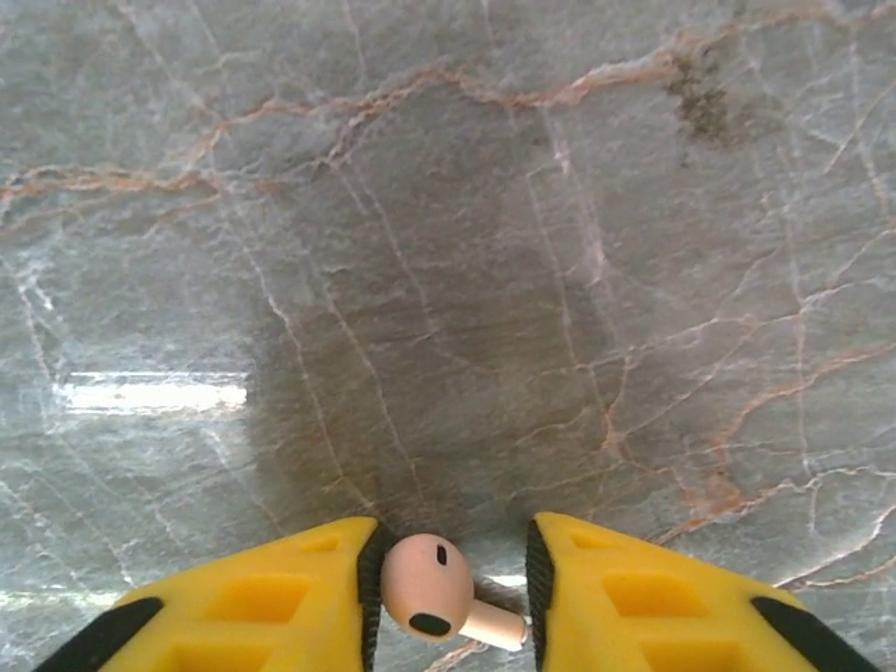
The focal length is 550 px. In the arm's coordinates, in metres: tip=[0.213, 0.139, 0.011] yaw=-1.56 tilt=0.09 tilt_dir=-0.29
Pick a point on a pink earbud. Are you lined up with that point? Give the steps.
Pink earbud: at (424, 585)
Going straight down, the gripper lands at: (455, 537)
Gap right in the image: about -0.005 m
Gap up in the image: about 0.000 m
Image right, in the arm's axes = (cos(yaw), sin(yaw)) = (cos(-1.56), sin(-1.56)) = (0.011, -1.000)
Image up, in the arm's axes = (-sin(yaw), cos(yaw)) = (1.000, 0.011)
Move = gap right * image right + gap up * image up = -0.005 * (0.011, -1.000) + 0.000 * (1.000, 0.011) = (0.000, 0.005) m
New position = tip + move = (0.213, 0.139) + (0.000, 0.005) = (0.213, 0.144) m
Length of the move = sqrt(0.000^2 + 0.005^2) = 0.005 m
Lined up (within 0.02 m)? 0.005 < 0.02, so yes
